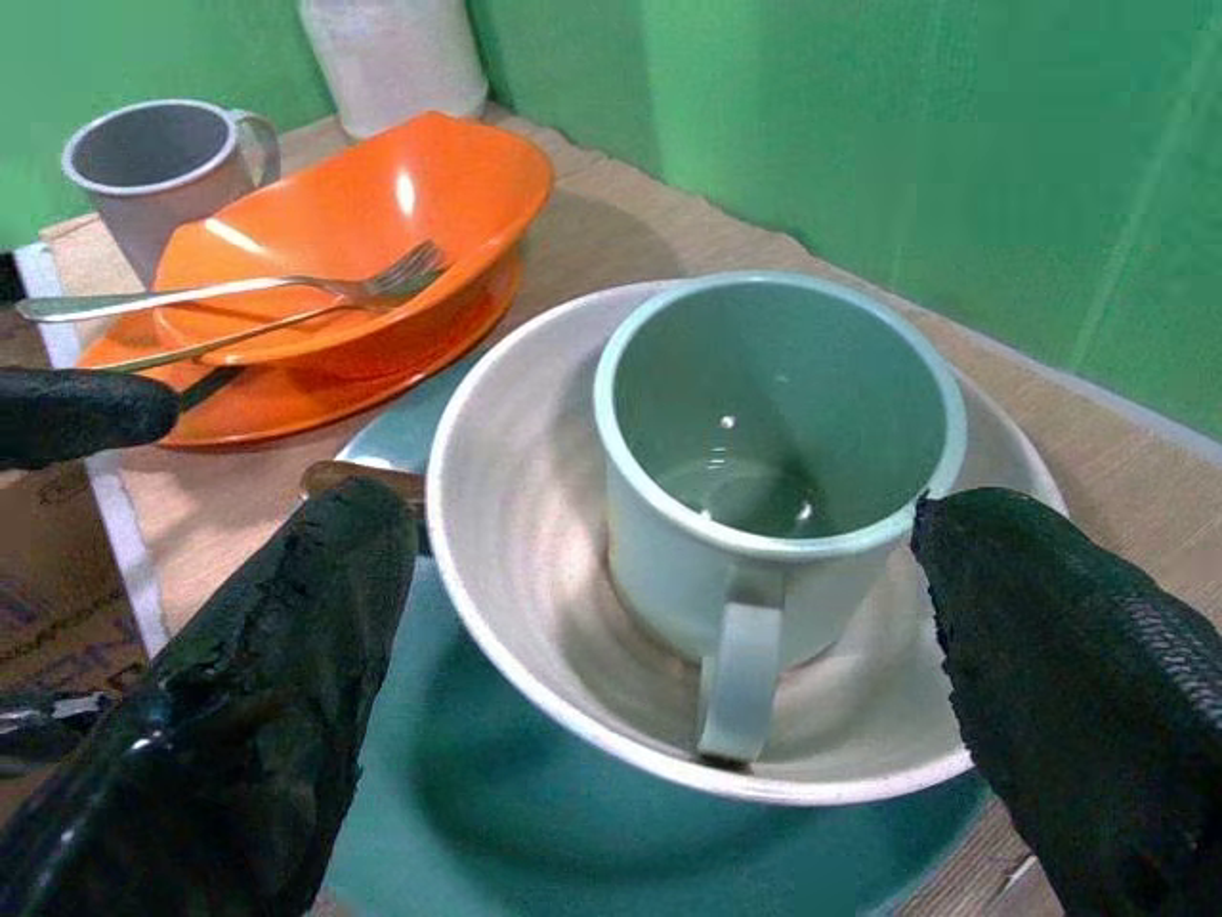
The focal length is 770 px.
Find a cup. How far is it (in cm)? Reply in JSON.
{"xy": [778, 419], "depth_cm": 22.9}
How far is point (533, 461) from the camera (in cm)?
22.1
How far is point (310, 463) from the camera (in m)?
0.313
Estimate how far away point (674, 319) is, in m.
0.198
